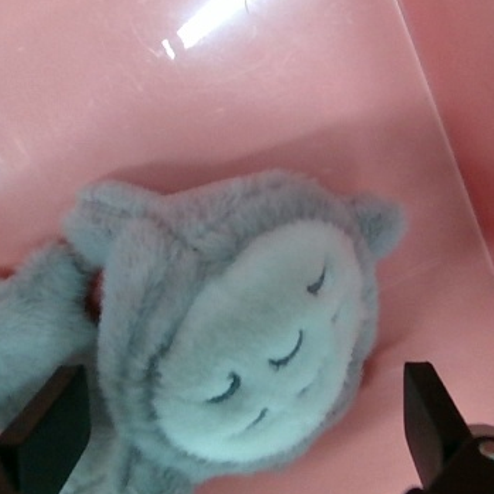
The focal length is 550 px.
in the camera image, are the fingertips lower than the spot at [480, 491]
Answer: No.
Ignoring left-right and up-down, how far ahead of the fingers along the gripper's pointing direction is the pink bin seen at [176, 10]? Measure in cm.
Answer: Roughly 3.4cm.
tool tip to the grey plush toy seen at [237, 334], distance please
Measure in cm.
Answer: Roughly 3.6cm.
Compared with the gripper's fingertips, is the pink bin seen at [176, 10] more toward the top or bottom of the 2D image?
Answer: Top.
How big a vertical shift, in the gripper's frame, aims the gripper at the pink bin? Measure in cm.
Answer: Up: 11.2cm.
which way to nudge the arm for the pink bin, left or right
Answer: Left.
